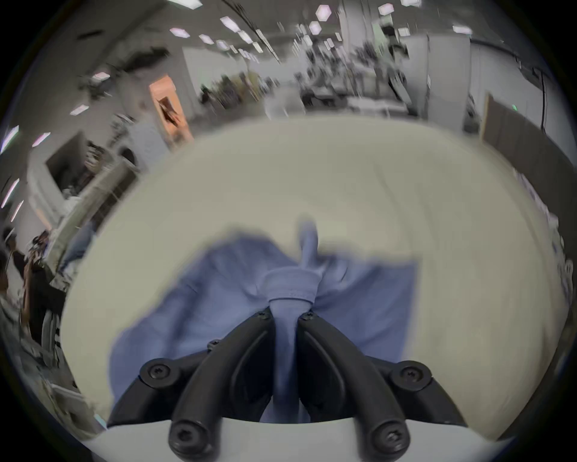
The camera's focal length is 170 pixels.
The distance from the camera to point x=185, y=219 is 28 cm.
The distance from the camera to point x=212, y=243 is 23 cm.
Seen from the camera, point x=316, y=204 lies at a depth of 25 cm.
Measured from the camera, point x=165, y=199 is 34 cm away.
